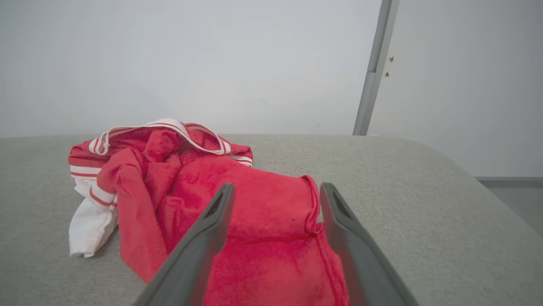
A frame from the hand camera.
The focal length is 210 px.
1. How far does the spot at pixel (457, 199) lie from the point of view of this shot (inches)? Number only.
10.1
2. What's the range from the camera to the spot at pixel (415, 147) (inches)? Number only.
15.1
3. Of the two, the spot at pixel (220, 112) and the spot at pixel (351, 36), which one is farther back?
spot at pixel (220, 112)
4. is the spot at pixel (83, 123) behind the spot at pixel (368, 10) depth-wise
(Y/N)
Y.
5. How far is the spot at pixel (46, 236) from where the picture was taken (inches)? Number only.
8.1
